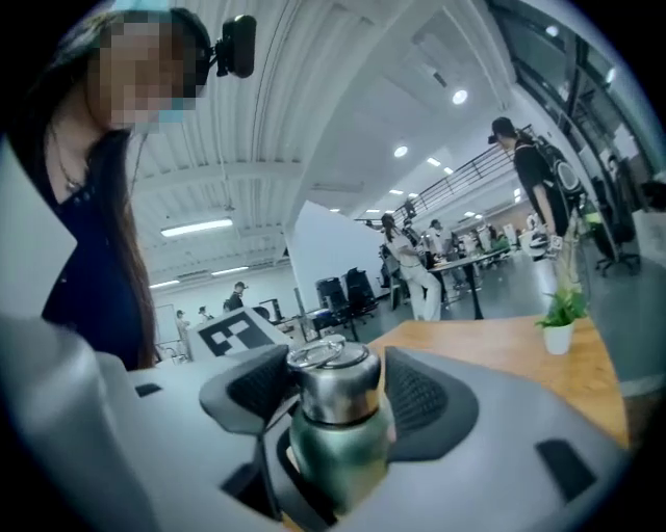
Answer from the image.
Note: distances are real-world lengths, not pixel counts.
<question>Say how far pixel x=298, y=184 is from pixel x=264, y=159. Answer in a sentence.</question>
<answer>Measured in 3D, the distance from pixel x=298, y=184 to pixel x=264, y=159 is 1.9 feet.</answer>
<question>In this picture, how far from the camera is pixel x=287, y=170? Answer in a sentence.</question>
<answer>The estimated depth of pixel x=287, y=170 from the camera is 6.0 feet.</answer>
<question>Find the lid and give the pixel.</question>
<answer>x=334, y=382</answer>
